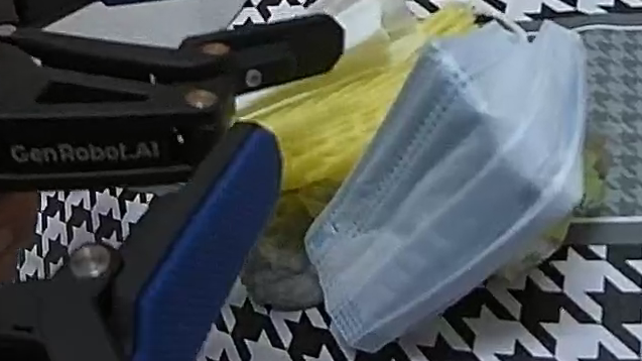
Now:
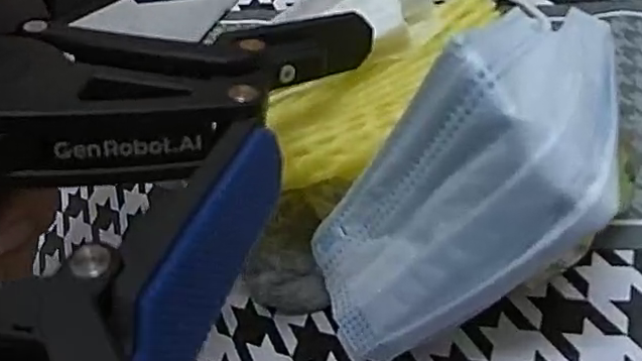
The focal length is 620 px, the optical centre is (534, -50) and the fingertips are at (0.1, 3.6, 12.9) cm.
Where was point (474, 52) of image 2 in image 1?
[449, 56]
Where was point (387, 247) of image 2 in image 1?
[375, 240]
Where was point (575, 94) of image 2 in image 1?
[543, 93]
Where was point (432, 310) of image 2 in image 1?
[416, 296]
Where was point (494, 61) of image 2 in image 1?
[468, 64]
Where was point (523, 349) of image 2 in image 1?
[504, 338]
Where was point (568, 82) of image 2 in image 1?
[537, 83]
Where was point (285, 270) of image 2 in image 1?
[281, 268]
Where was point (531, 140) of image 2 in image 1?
[500, 134]
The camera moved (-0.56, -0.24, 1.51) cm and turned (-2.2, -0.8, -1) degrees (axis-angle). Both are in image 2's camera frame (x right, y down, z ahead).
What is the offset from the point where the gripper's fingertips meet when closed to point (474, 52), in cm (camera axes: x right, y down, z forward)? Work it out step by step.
Same point in image 1: (449, 56)
Lens distortion: small
With the camera's turn undone = (449, 56) rotated by (2.2, 0.8, 1) degrees = (457, 30)
Parallax in y = 30 - 52 = -22 px
Pixels from centre = 30 - (-50) = 80 px
Depth = (focal length * move down - pixels from centre * move ahead) / parallax = (620 * (-0.24) - 80 * 1.51) / (-22) = (-148.8 - 120.8) / (-22) = -269.6 / (-22) = 12.3 cm
Right of the camera = (x - centre x) * depth / focal length = (474 - 534) * 12.3 / 620 = -1.2 cm
Down from the camera = (y - centre y) * depth / focal length = (52 - (-50)) * 12.3 / 620 = 2.0 cm
Offset = (right, down, depth) - fingertips = (-1.2, 2.0, 12.3) - (0.1, 3.6, 12.9) = (-1.3, -1.6, -0.6) cm
Between the fingers? maybe
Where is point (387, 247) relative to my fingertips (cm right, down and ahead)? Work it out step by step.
Same point in image 1: (375, 240)
Lens distortion: significant, but it mostly cancels in the depth
With the camera's turn undone = (375, 240) rotated by (2.2, 0.8, 1) degrees = (382, 208)
Parallax in y = 208 - 247 = -39 px
Pixels from centre = 208 - (-50) = 258 px
Depth = (focal length * move down - pixels from centre * move ahead) / parallax = (620 * (-0.24) - 258 * 1.51) / (-39) = (-148.8 - 389.58) / (-39) = -538.38 / (-39) = 13.8 cm
Right of the camera ≈ -3.6 cm
Down from the camera ≈ 7.4 cm
Offset = (right, down, depth) - fingertips = (-3.6, 7.4, 13.8) - (0.1, 3.6, 12.9) = (-3.7, 3.8, 0.9) cm
Between the fingers? no
